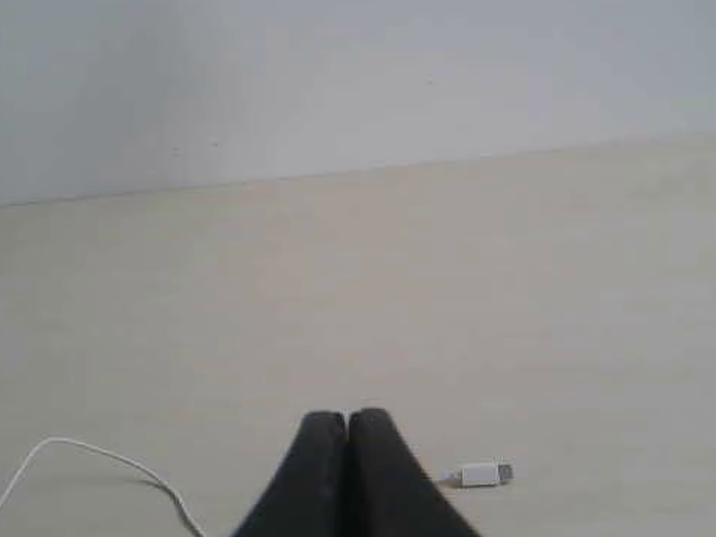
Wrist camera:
Query: Estimate the true distance between the plug at (485, 473) and the spot at pixel (48, 431). (in inches) A rough figure will do.
Result: 10 inches
Query: How far is the spot at pixel (0, 282) from the spot at pixel (266, 99)? (in inches) A rough figure will do.
Result: 11 inches
Query: The plug at (485, 473) — depth? (in inches) A rough figure will do.
Result: 14 inches
Query: How far away does the spot at pixel (251, 328) sit from the point where this was shot? (in inches) A rough figure will do.
Result: 19 inches
Query: Out of the spot at pixel (440, 442) and the spot at pixel (0, 282), which one is the farther away?
Result: the spot at pixel (0, 282)
Query: Does the spot at pixel (507, 0) fall at a range of less than 40 inches from the camera? Answer yes or no.
Result: yes
Query: Figure out whether the spot at pixel (266, 99) or the spot at pixel (48, 431) is nearer the camera.
Result: the spot at pixel (48, 431)
Query: How far is the spot at pixel (251, 328) from the spot at pixel (440, 442)? (in inches) A rough figure will do.
Result: 6 inches
